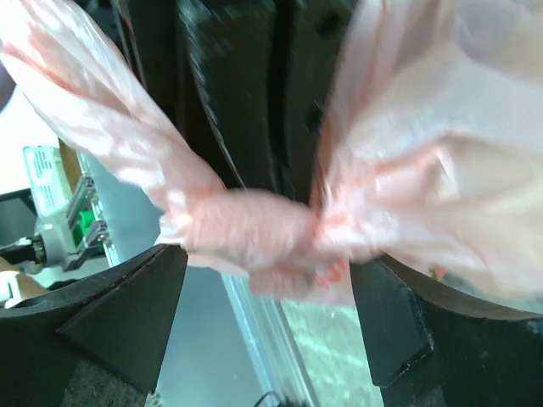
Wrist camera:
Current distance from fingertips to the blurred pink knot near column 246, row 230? about 3.7 cm
